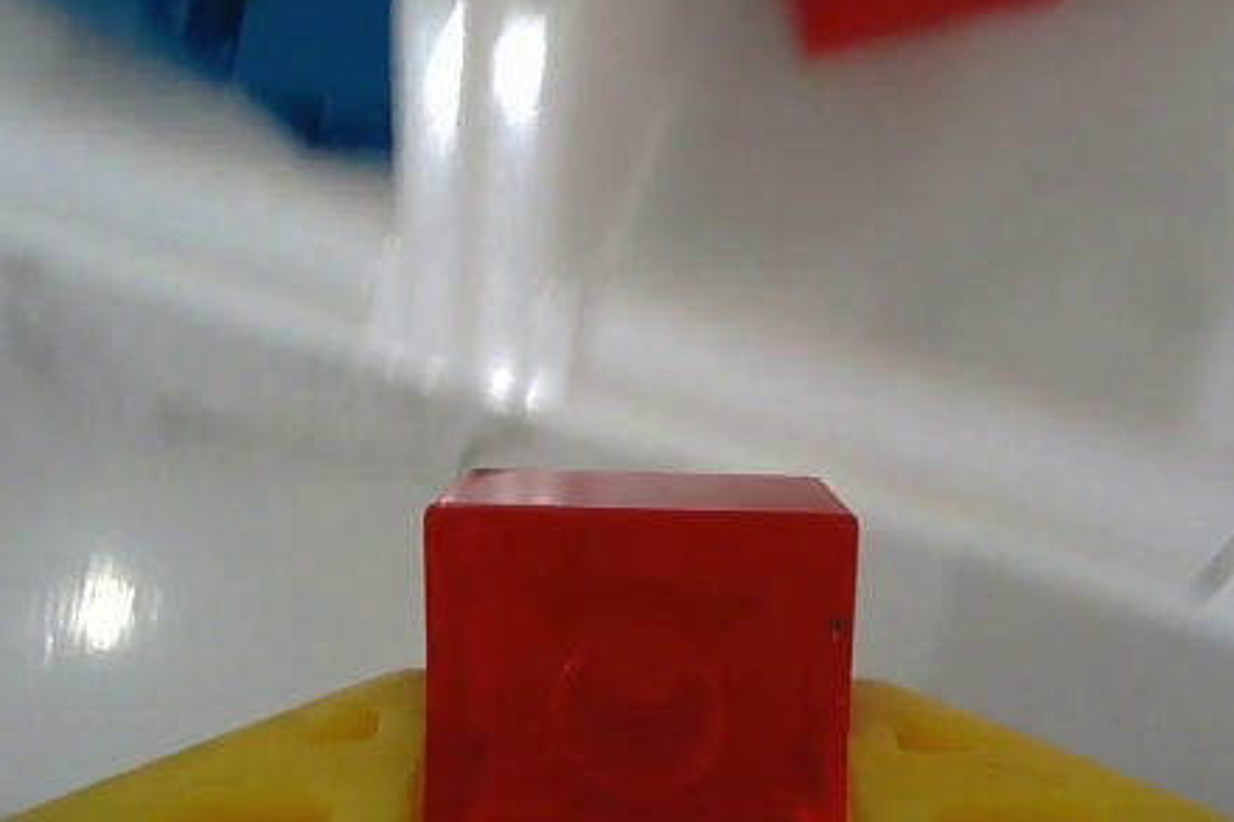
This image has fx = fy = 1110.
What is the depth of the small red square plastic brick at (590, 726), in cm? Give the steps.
Physical span ≈ 2.8 cm
Edge pixels: (430, 724), (845, 730)
Span in the image = √((845 - 430)² + (730 - 724)²) = 415 px
Distance = focal length · physical span / span in the image = 1110 · 2.8 / 415 = 7.5 cm
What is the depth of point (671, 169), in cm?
19.5
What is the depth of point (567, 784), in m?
0.07
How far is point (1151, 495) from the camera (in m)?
0.14
